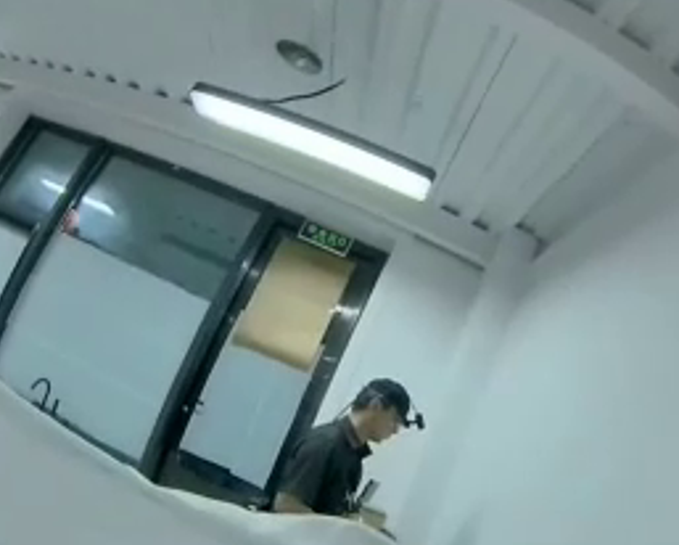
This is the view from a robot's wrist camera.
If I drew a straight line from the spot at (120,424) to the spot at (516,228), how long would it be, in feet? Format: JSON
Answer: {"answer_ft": 9.8}
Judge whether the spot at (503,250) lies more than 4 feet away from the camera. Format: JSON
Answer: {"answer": true}
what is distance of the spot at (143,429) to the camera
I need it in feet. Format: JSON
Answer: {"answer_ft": 8.3}
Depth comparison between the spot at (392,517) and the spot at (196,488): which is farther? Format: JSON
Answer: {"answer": "spot at (196,488)"}
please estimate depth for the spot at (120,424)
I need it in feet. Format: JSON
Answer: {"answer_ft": 8.4}
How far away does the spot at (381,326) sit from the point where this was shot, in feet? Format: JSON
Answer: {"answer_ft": 8.3}
